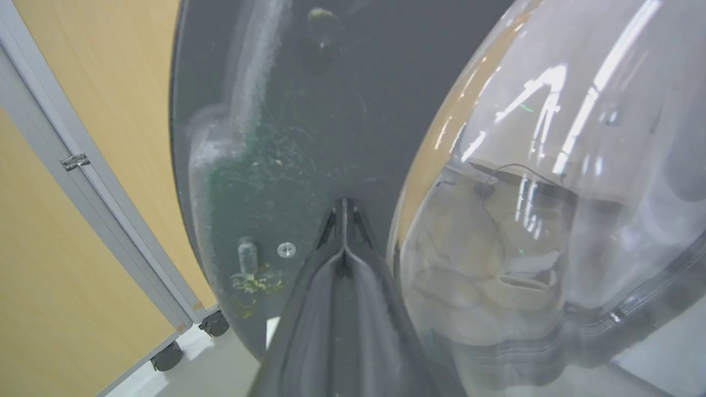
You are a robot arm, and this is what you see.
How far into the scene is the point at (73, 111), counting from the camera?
Around 36.0 cm
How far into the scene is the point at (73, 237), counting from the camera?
Around 39.6 cm
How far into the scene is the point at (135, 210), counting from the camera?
Around 40.3 cm
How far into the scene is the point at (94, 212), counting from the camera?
Around 38.3 cm
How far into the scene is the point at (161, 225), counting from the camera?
Around 42.8 cm
